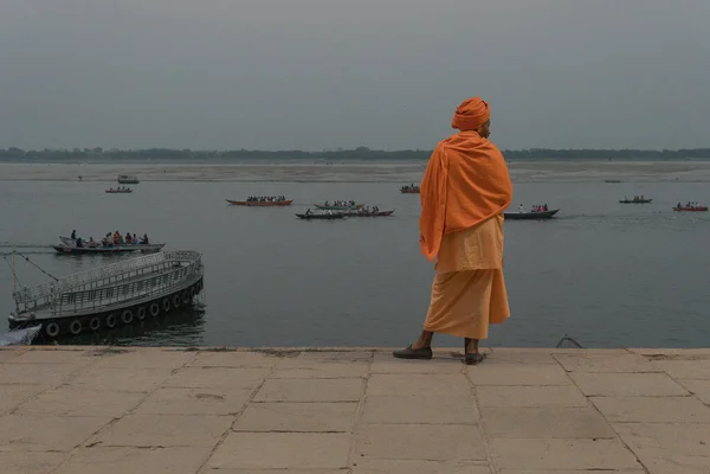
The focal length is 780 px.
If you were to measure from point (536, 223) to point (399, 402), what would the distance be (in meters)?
65.5

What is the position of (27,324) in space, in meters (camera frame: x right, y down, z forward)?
(-10.59, 2.82, 25.28)

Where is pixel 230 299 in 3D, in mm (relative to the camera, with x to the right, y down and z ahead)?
(-5325, 2650, 33312)

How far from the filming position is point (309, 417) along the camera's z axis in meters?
4.50

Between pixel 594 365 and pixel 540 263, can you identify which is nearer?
pixel 594 365

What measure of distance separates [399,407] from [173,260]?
94.8ft

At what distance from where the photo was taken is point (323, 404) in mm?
4746

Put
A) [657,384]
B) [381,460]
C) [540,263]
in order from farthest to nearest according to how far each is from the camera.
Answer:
[540,263], [657,384], [381,460]

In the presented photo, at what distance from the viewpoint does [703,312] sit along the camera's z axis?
98.7 ft

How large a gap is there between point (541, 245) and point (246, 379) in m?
48.8

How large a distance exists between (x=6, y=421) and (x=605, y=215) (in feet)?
250

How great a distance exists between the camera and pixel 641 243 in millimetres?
52938

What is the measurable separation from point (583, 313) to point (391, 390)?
26.0 metres

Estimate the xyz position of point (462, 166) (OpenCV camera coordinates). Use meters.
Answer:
(0.81, -0.53, 5.89)

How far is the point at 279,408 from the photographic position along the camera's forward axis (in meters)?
4.69

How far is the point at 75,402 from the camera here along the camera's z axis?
4875 millimetres

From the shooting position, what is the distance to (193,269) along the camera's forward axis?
3388cm

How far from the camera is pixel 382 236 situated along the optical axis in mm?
58250

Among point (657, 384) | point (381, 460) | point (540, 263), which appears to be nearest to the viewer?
point (381, 460)

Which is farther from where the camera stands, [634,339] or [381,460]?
[634,339]

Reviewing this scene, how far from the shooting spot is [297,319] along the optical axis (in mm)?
28453

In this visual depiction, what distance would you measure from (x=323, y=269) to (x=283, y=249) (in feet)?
33.2

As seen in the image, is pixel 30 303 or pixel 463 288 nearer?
pixel 463 288
